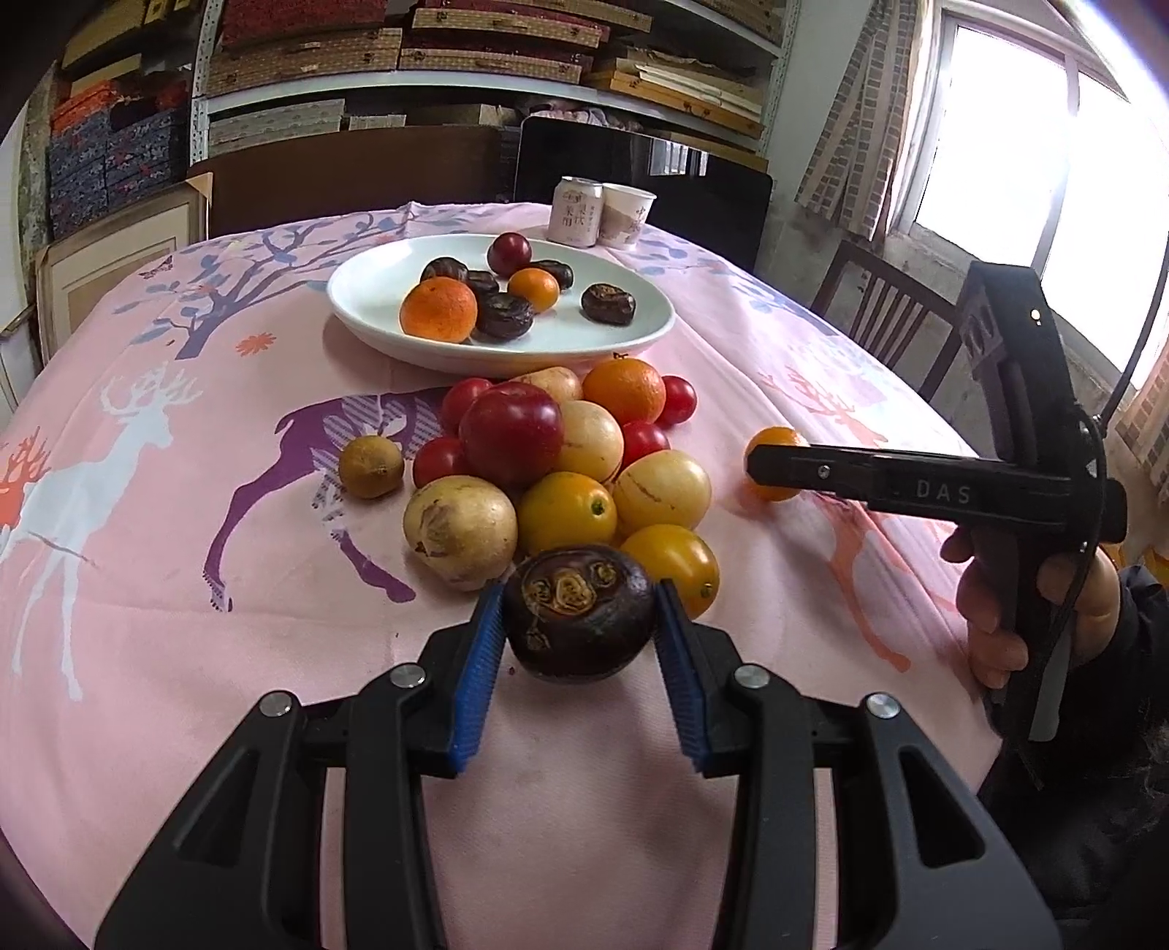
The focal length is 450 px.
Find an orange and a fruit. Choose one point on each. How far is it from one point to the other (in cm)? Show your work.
Orange: at (440, 308), depth ≈ 23.4 cm
Fruit: at (671, 552), depth ≈ 14.6 cm
Gap across the image ≈ 16.4 cm
Depth gap = 23.4 - 14.6 = 8.8 cm
Straight-line distance = √(gap across the image² + depth gap²) = √(16.4² + 8.8²) = 18.6 cm
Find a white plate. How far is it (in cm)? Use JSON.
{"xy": [367, 288], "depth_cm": 29.6}
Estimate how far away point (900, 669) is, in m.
0.147
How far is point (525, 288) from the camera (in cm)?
30.7
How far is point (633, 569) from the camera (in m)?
0.117
